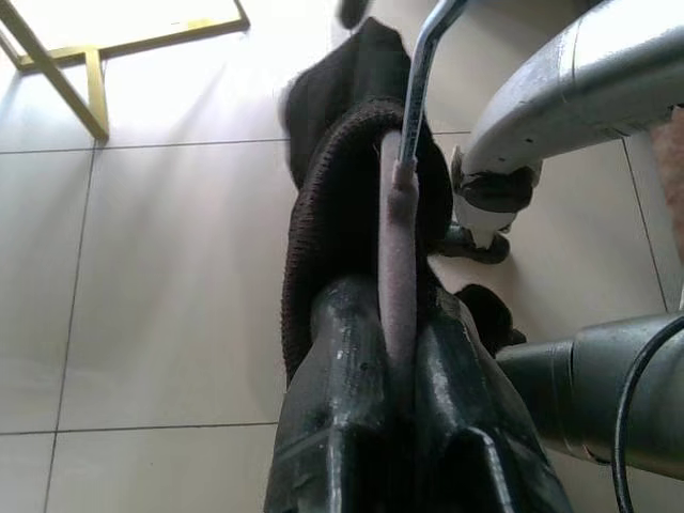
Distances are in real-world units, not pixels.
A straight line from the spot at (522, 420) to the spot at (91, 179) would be 38.8in long.
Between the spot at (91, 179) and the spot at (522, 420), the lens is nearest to the spot at (522, 420).
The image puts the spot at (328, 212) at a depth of 3.7in.
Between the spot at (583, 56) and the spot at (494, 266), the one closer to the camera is the spot at (583, 56).
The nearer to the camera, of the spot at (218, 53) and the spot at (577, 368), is the spot at (577, 368).
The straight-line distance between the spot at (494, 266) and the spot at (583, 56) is 21.2in.
